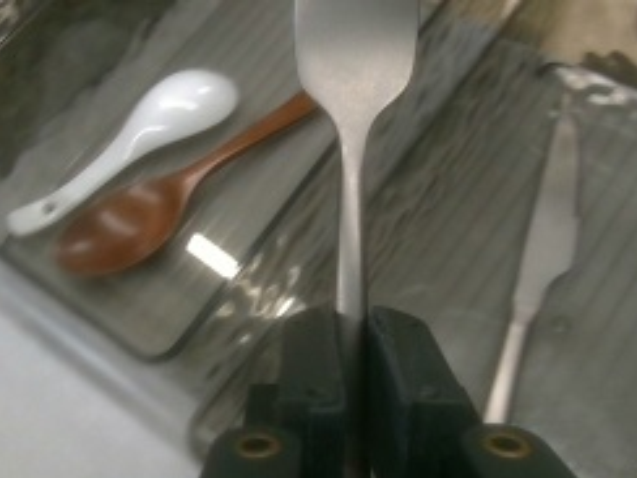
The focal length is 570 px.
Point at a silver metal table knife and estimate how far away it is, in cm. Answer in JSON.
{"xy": [554, 220], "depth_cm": 25.9}
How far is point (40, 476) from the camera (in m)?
0.247
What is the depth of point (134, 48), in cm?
32.9
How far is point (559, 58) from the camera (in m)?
0.288
